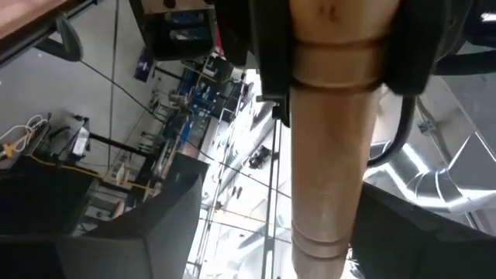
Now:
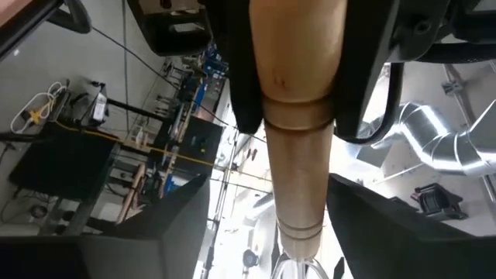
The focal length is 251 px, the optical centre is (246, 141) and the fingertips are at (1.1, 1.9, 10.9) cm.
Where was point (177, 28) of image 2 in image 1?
[178, 35]
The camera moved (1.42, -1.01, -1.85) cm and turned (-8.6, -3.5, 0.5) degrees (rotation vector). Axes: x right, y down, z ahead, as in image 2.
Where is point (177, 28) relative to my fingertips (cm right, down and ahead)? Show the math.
Match in image 1: (178, 35)
Lens distortion: small
With the camera's turn undone = (178, 35) rotated by (8.6, 3.5, -0.5) degrees = (188, -10)
Shift in y = -10 - 28 = -38 px
Pixels from centre = -10 - 141 = -151 px
Depth = (focal length × move down - pixels from centre × move ahead) / shift = (251 × (-1.01) - (-151) × (-1.85)) / (-38) = (-253.51 - 279.35) / (-38) = -532.86 / (-38) = 14.0 cm
Right of the camera = (x - centre x) × depth / focal length = (177 - 246) × 14.0 / 251 = -3.8 cm
Down from the camera = (y - centre y) × depth / focal length = (28 - 141) × 14.0 / 251 = -6.3 cm
From the fingertips = (right, down, depth) - fingertips = (-3.8, -6.3, 14.0) - (1.1, 1.9, 10.9) = (-4.9, -8.2, 3.1) cm
Between the fingers? no
